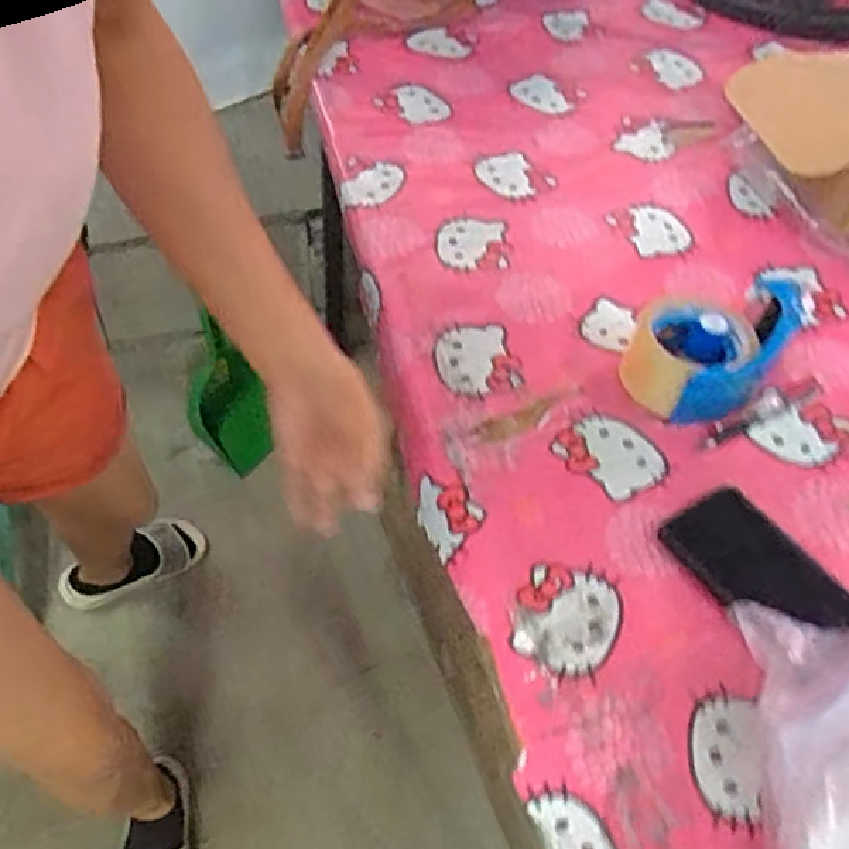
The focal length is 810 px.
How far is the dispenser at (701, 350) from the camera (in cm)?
66.8
